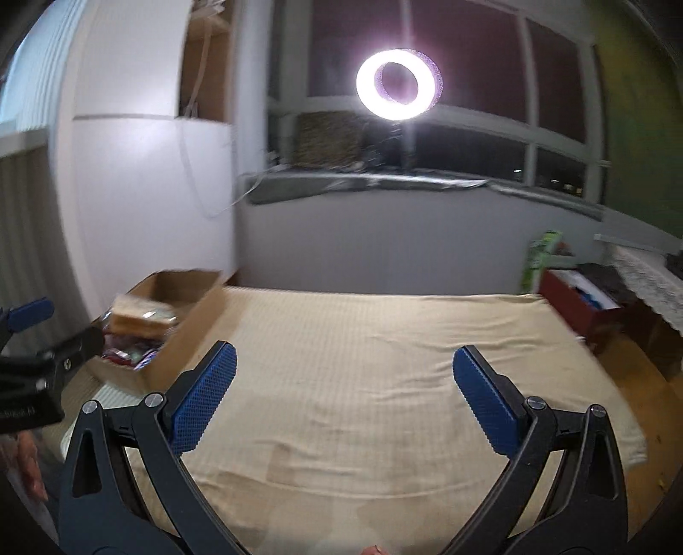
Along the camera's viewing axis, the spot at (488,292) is 90 cm out.
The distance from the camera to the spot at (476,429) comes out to 21 cm.
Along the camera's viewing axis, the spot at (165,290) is 43 cm out.
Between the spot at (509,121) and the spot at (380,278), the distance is 138 cm.
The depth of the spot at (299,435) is 22 cm.
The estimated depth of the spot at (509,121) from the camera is 122 cm.
